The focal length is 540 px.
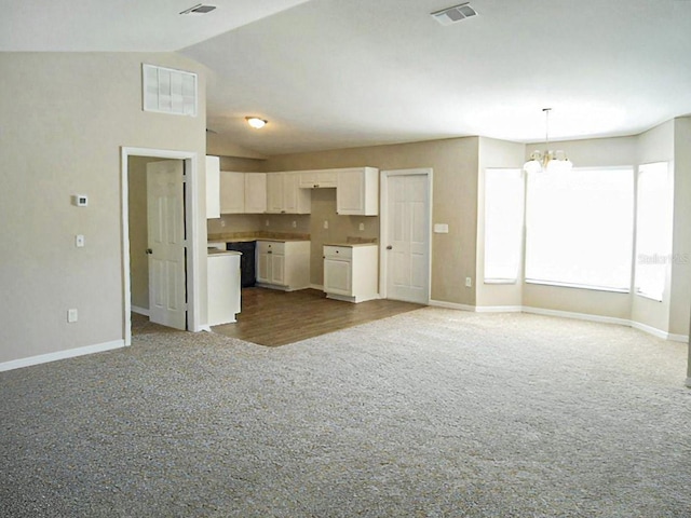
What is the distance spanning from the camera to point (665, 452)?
329 cm

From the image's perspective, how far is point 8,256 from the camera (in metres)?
4.66

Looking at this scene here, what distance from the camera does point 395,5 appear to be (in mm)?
4133

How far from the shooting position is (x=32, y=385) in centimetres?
431

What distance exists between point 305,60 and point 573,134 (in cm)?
364

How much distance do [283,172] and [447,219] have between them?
335cm

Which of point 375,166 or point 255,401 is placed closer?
point 255,401

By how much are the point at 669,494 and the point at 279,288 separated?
7.30m

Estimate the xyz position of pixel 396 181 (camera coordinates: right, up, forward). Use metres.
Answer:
(0.80, 1.20, 8.44)

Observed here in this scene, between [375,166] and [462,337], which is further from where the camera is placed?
[375,166]

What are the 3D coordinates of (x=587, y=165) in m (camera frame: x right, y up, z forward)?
(3.21, 1.24, 7.19)

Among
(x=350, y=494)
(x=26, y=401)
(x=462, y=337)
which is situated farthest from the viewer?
(x=462, y=337)

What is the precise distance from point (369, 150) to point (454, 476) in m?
6.42

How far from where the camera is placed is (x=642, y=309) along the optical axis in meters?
6.62

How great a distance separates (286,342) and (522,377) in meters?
2.41

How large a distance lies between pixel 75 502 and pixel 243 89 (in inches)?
198

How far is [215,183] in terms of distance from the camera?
21.7 ft

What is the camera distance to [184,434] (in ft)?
11.3

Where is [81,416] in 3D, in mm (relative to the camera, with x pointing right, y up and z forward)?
(-1811, -1077, 3727)

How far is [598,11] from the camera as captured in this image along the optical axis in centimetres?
379

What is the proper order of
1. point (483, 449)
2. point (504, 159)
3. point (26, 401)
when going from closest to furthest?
point (483, 449) < point (26, 401) < point (504, 159)

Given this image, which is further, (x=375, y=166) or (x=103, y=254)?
(x=375, y=166)

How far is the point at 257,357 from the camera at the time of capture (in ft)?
17.0
